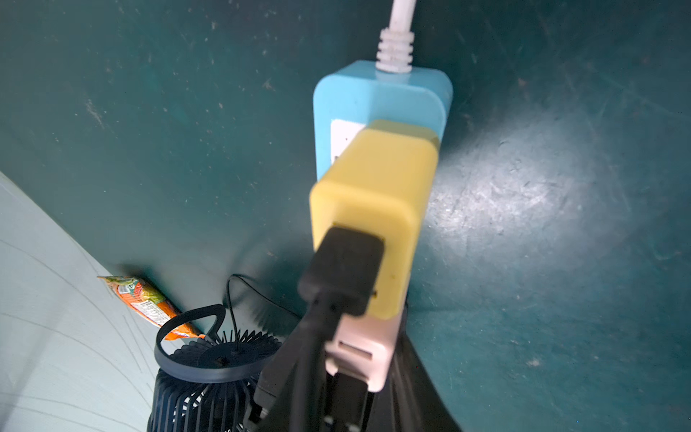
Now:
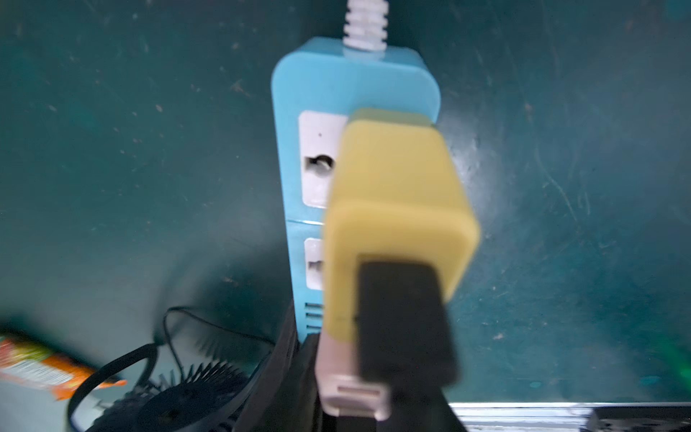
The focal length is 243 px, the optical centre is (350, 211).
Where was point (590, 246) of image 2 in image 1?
[641, 255]
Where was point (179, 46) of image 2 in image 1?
[231, 58]
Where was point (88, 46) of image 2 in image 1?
[183, 64]
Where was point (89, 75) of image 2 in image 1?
[183, 85]
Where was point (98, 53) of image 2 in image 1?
[187, 68]
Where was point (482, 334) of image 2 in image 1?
[512, 355]
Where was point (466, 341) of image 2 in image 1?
[494, 360]
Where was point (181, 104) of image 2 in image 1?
[233, 101]
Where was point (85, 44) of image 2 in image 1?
[181, 63]
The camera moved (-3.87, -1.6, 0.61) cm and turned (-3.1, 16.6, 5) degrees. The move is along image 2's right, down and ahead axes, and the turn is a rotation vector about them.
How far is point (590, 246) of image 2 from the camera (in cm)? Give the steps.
In image 1: (641, 255)
Lens distortion: small
With the camera's turn undone = (641, 255) rotated by (3.1, -16.6, -5) degrees = (512, 216)
Disparity in x = 512 − 590 = -78 px
Pixels from centre = 512 − 350 = 162 px
Depth = (focal length × move right − pixels from centre × move ahead) / disparity = (243 × (-3.87) − 162 × 0.61) / (-78) = (-940.41 − 98.82) / (-78) = -1039.23 / (-78) = 13.3 cm
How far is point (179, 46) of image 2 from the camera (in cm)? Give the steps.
In image 1: (231, 58)
Lens distortion: small, but non-square pixels can throw off triangulation
Depth ≈ 9.9 cm
